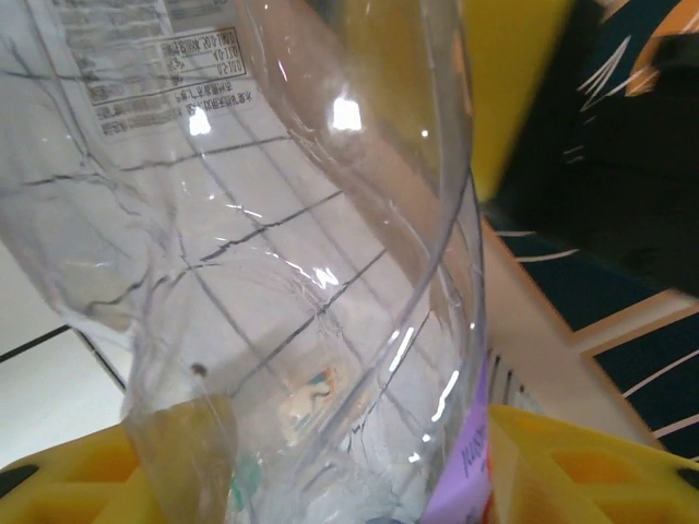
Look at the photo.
Query: Identify the one closer to the camera: the spot at (656, 261) or the spot at (685, 372). Answer in a sentence.
Result: Comparing how far the spot at (656, 261) and the spot at (685, 372) are from the camera, the nearer is the spot at (656, 261).
Query: Now determine: the spot at (119, 362) or the spot at (625, 219), which is farther from the camera? Answer in a sentence.
Result: Comparing the spot at (625, 219) and the spot at (119, 362), the more distant object is the spot at (119, 362).
Query: Tell me how far into the scene the spot at (585, 235) sits, measured from the camera. Answer in a sentence.
Result: The camera's distance to the spot at (585, 235) comes out to 119 mm.
Query: Find the difference in distance from the camera, the spot at (97, 384) versus the spot at (521, 197). Answer in a sentence.
Result: Subtracting the depth of the spot at (521, 197) from that of the spot at (97, 384) gives 133 mm.
